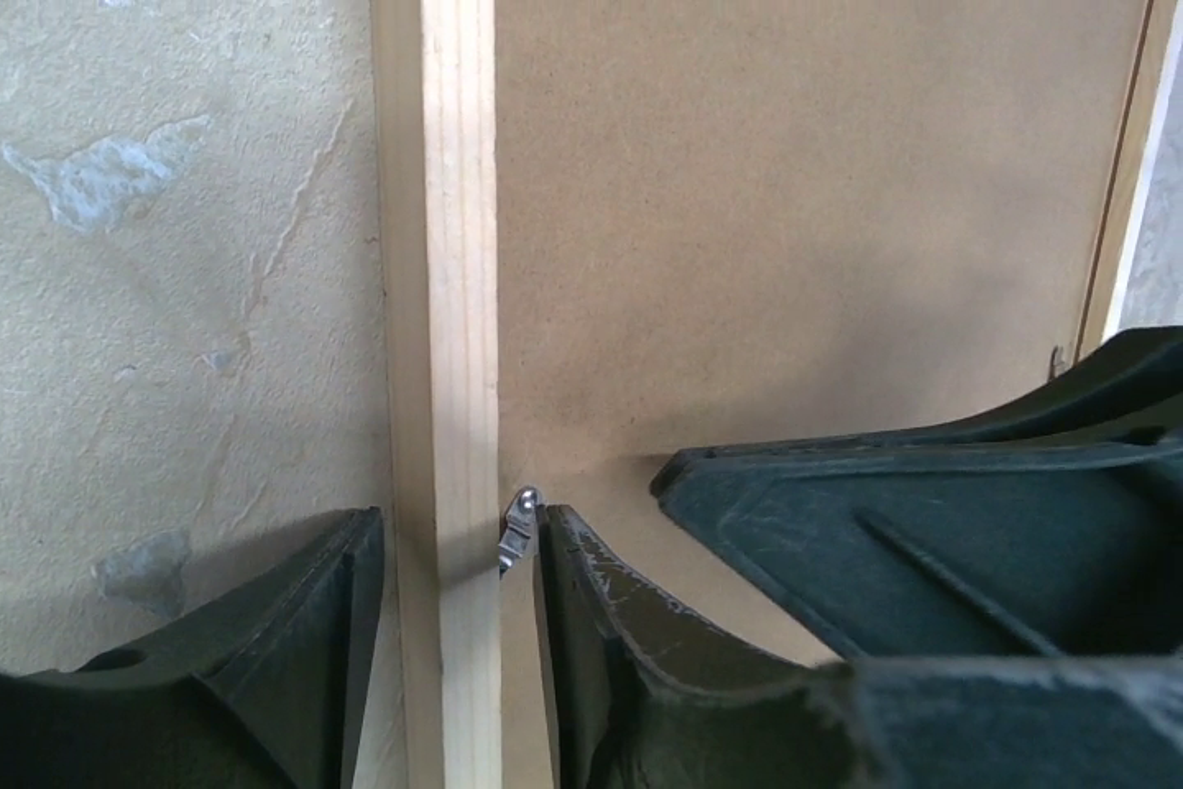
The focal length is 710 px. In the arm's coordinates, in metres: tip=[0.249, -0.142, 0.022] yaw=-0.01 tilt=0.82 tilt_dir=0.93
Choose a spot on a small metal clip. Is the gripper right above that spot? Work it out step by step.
Small metal clip: pixel (508, 549)
Where the gripper would land: (460, 520)
Gap right in the picture ≈ 0.016 m
Gap up in the picture ≈ -0.012 m
Picture right, in the arm's axes = (cos(yaw), sin(yaw)) = (cos(-0.01), sin(-0.01)) = (1.000, -0.010)
Picture up, in the arm's axes = (-sin(yaw), cos(yaw)) = (0.010, 1.000)
Move = gap right · picture right + gap up · picture up = 0.016 · (1.000, -0.010) + (-0.012) · (0.010, 1.000) = (0.016, -0.012) m
Target = tip + move = (0.249, -0.142) + (0.016, -0.012) = (0.265, -0.154) m
Distance to move = √(0.016² + (-0.012)²) = 0.02000 m
Lined up (within 0.02 m)? 0.02000 ≥ 0.02, so no
